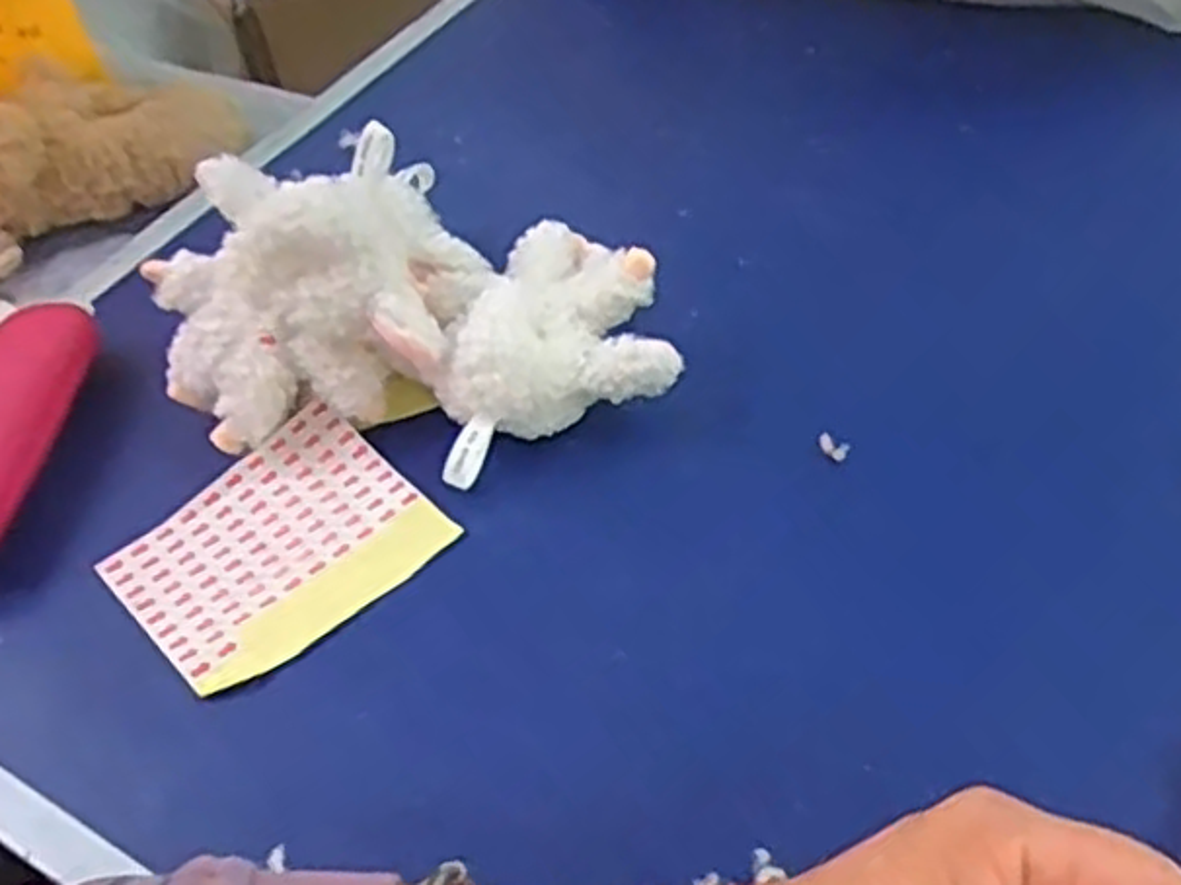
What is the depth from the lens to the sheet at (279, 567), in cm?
49.7
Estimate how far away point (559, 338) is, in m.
0.516
